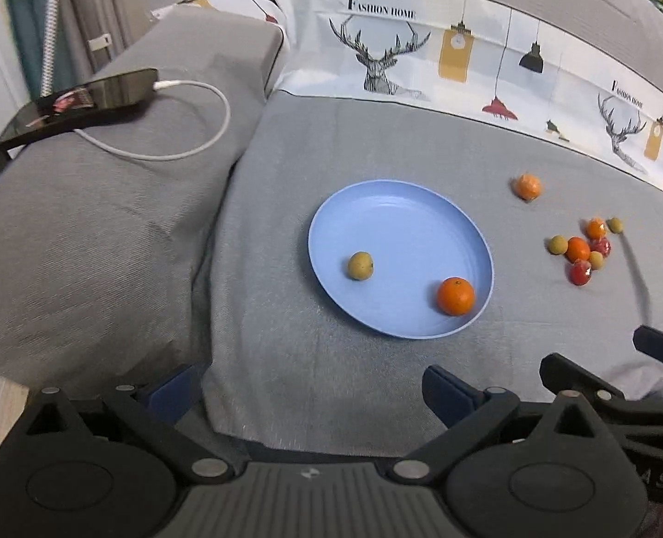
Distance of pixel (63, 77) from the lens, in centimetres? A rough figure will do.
Estimated at 49cm.
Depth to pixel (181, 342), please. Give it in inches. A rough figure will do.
Approximately 9in.
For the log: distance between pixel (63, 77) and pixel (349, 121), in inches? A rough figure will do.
Looks like 26in.
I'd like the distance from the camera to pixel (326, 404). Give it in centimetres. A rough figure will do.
Roughly 28cm.
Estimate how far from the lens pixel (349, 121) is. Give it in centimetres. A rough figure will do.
The depth is 50cm.
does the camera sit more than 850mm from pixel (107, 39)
no
